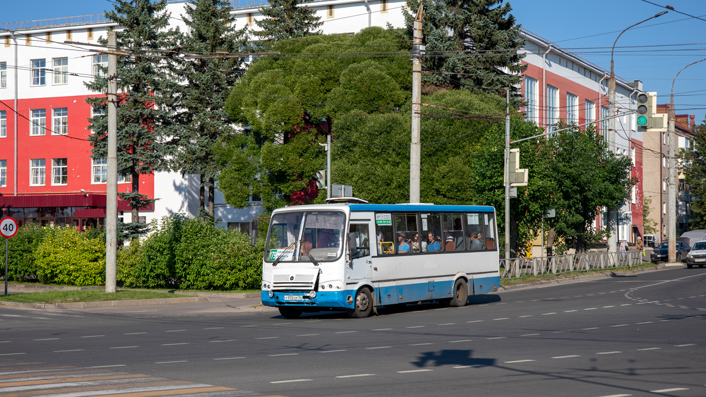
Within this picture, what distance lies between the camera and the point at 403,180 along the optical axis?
3516 centimetres

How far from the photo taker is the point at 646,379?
8617 mm

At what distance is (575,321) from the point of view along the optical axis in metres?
15.7

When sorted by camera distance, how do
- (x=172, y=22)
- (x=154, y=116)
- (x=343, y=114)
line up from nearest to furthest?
(x=343, y=114)
(x=154, y=116)
(x=172, y=22)

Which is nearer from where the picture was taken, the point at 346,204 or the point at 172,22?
the point at 346,204

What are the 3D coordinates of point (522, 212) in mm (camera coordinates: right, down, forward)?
(8006, 640, 34500)

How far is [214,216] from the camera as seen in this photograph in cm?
5075

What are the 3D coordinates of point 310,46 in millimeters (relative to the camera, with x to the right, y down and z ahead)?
(-2298, -8197, 39156)

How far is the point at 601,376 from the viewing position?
8828 millimetres

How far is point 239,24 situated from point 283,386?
52.9 meters

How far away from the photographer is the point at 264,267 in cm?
1792

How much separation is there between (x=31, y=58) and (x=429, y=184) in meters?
40.2

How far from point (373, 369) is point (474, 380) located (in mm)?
1422

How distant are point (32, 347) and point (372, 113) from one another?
27.2m

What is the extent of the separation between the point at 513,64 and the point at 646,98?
20.2m

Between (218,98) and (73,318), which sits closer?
(73,318)

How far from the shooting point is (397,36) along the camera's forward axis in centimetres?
4238

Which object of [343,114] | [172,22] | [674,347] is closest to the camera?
[674,347]

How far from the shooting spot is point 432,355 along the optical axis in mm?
10719

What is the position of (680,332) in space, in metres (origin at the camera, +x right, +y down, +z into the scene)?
(6.02, 2.46, 13.41)

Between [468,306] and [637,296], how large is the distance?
6.01 metres

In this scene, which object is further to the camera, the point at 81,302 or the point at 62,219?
the point at 62,219

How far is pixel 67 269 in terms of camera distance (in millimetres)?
27969
